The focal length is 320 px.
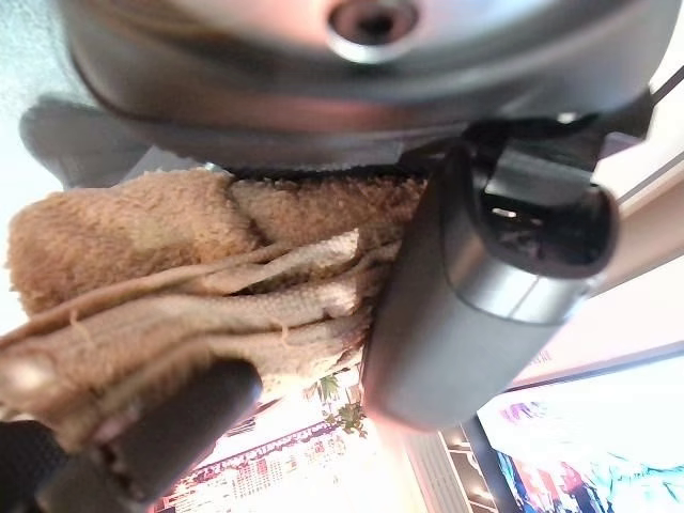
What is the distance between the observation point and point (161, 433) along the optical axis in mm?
90

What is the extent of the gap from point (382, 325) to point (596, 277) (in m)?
0.051

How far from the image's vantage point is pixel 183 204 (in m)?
0.088

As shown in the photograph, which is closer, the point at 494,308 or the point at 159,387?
the point at 494,308

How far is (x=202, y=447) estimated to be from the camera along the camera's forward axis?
9.0 centimetres

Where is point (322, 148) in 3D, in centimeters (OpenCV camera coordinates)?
(-0.7, -2.6, 6.9)

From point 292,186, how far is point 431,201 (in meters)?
0.038

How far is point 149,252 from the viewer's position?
0.094 metres

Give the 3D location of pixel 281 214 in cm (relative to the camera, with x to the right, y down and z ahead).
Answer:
(-2.1, -1.5, 8.8)

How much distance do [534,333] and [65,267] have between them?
123 mm

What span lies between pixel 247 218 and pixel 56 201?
0.052 m

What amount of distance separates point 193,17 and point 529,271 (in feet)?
0.206

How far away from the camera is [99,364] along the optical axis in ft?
0.302

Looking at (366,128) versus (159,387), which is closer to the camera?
(366,128)

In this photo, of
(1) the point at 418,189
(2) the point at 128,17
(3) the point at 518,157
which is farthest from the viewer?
(1) the point at 418,189

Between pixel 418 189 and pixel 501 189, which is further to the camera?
pixel 418 189

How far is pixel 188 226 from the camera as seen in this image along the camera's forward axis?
0.295 ft

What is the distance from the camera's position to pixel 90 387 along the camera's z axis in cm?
9.2

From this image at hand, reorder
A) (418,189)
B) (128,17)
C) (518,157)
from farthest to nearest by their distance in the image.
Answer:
(418,189) > (518,157) > (128,17)

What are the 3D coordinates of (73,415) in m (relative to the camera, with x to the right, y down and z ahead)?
(-0.081, 0.041, 0.091)

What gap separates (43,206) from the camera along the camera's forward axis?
0.290 ft

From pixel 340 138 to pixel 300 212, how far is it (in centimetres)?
2.7

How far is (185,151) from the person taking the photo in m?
0.069
